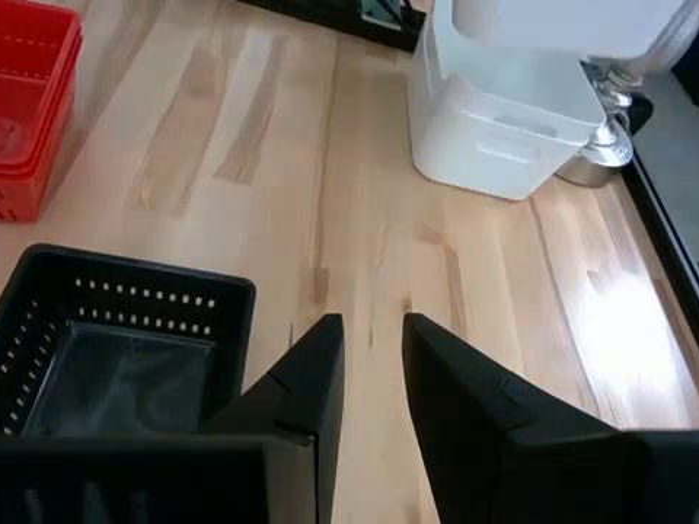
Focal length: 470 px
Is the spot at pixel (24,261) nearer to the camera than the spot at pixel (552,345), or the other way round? spot at pixel (24,261)
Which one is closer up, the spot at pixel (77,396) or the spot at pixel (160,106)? spot at pixel (77,396)
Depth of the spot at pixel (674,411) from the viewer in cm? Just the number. 36.1
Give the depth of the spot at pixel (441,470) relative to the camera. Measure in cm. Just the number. 8.2
